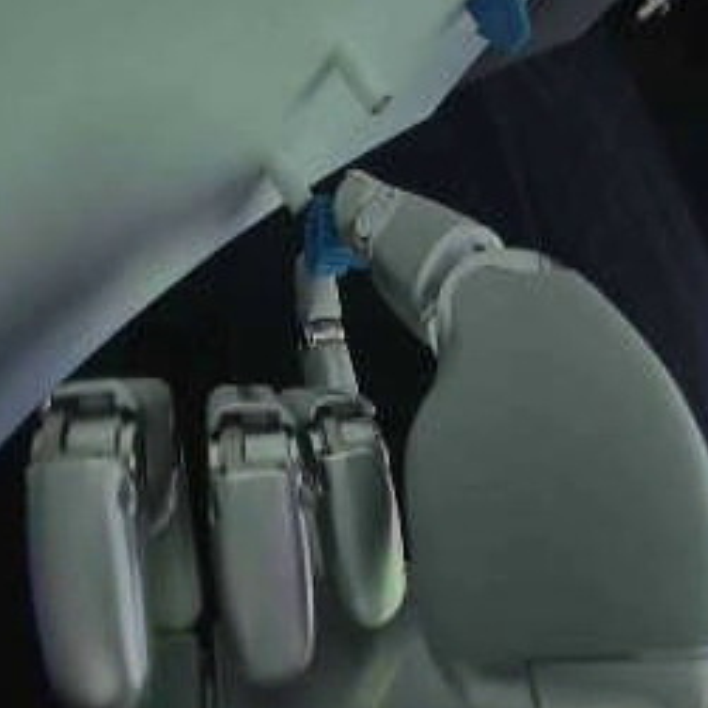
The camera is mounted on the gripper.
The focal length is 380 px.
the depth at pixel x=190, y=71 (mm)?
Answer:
approximately 68 millimetres
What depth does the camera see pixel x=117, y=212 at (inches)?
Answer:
approximately 3.3 inches
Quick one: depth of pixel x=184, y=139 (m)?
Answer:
approximately 0.085 metres
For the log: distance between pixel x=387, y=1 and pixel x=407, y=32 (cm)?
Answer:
approximately 2.9 centimetres
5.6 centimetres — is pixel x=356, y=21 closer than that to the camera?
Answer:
no
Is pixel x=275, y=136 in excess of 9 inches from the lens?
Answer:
no
